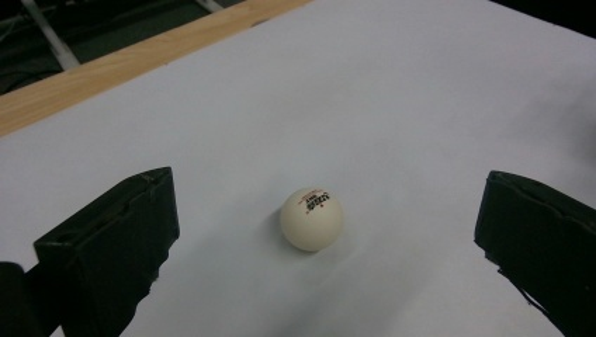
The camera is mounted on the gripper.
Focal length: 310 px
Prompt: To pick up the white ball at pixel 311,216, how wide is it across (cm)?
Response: 3.8 centimetres

